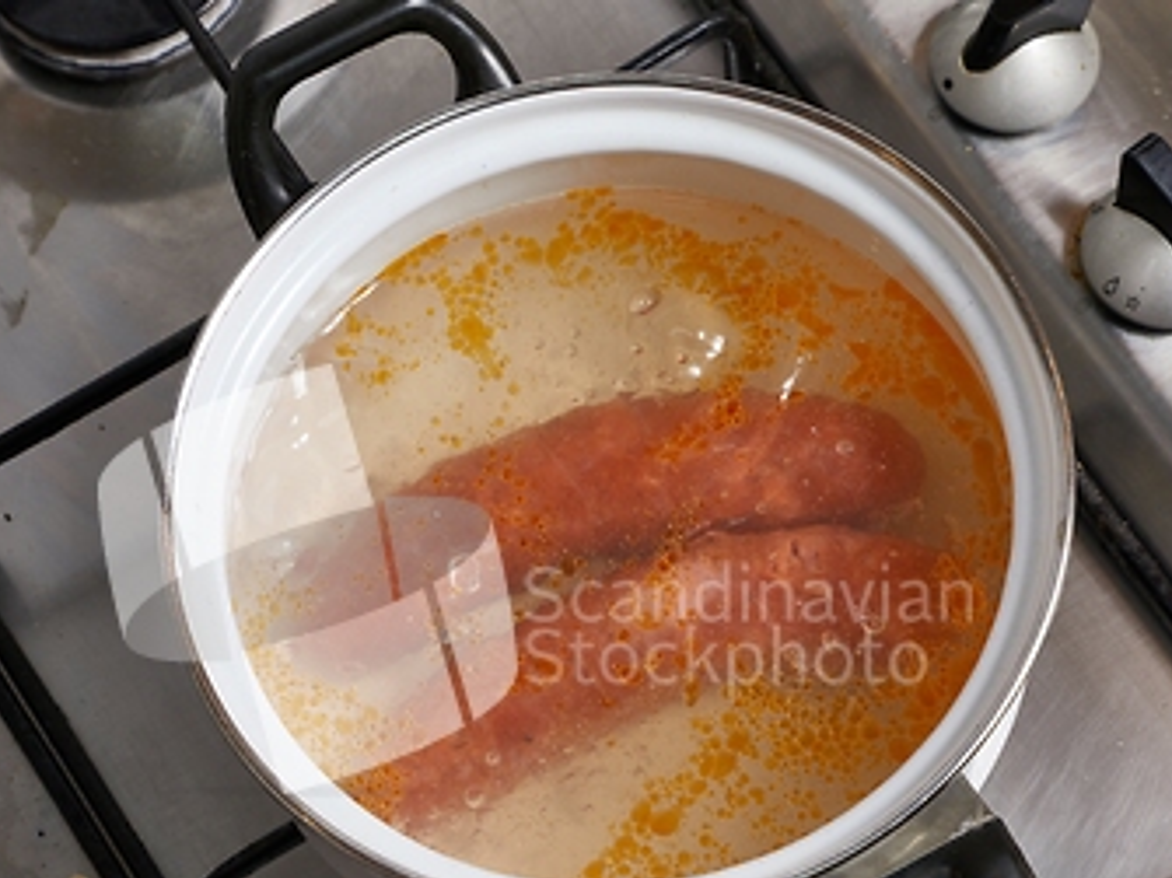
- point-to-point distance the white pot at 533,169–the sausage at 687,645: 12.1 cm
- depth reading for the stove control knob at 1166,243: 64.1 cm
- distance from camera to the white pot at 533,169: 65.2 cm
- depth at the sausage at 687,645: 63.4 cm
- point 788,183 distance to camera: 63.9 cm
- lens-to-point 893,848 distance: 58.7 cm
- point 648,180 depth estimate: 65.6 cm
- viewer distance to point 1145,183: 63.0 cm
